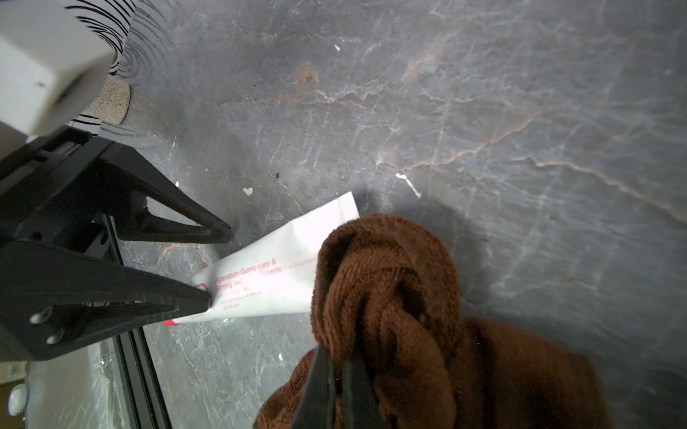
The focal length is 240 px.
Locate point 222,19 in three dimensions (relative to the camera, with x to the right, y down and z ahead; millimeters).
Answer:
(-108, -171, 227)

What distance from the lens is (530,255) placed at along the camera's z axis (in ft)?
0.270

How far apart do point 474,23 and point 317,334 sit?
13.2 cm

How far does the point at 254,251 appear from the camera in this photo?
13.4 cm

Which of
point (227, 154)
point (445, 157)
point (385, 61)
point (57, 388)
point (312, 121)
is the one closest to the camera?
point (445, 157)

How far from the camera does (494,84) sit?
9.4 centimetres

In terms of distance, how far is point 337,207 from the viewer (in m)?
0.118

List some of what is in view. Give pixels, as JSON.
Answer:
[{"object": "bunched brown cloth", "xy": [390, 282]}]

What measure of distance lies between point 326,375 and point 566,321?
7.7 centimetres

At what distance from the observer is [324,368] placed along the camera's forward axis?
0.078 metres

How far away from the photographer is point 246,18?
0.665ft

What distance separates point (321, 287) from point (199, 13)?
316mm

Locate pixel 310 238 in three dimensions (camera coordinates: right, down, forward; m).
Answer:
(-0.013, 0.012, 0.120)

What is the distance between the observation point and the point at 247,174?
17.8 centimetres

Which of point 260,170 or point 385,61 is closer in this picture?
point 385,61

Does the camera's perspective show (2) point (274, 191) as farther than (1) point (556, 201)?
Yes

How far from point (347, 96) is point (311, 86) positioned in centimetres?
3.0

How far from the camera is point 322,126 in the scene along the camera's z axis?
14.1cm
